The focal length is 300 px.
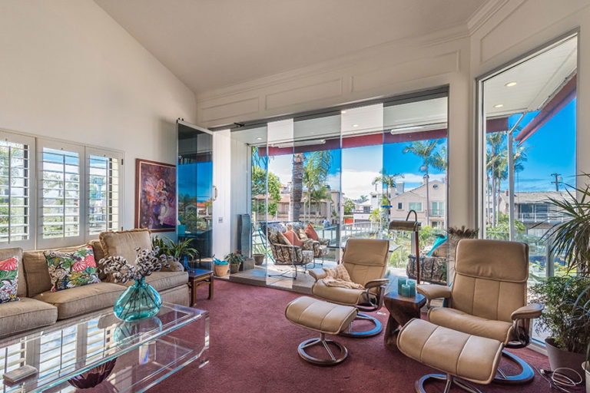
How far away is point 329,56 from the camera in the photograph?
423 centimetres

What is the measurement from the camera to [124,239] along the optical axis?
3674 mm

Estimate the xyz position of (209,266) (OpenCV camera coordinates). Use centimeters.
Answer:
(-154, 127, 532)

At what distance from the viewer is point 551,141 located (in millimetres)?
2840

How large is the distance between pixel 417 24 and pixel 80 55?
13.8ft

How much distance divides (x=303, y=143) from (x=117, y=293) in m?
3.42

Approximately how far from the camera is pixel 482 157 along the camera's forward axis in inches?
136

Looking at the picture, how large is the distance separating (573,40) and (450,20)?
1.26 metres

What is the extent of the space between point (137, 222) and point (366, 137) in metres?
4.24

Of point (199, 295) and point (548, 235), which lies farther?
point (199, 295)

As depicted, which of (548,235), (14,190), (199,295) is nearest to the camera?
(548,235)

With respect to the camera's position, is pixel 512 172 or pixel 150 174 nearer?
pixel 512 172

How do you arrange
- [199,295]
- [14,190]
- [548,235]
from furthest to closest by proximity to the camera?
[199,295], [14,190], [548,235]

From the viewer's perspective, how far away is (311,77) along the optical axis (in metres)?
4.50

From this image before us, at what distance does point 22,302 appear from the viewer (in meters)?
2.62

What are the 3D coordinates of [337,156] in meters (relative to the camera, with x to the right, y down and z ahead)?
(0.70, -0.65, 4.83)

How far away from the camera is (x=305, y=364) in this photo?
2.50 m

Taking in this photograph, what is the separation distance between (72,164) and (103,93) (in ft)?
3.57

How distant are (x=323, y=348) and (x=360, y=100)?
3.13 m

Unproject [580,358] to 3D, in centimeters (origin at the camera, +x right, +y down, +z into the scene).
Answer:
(210, 119, 217)

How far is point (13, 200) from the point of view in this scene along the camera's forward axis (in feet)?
10.2

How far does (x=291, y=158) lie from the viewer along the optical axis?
217 inches

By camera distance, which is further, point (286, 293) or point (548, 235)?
point (286, 293)
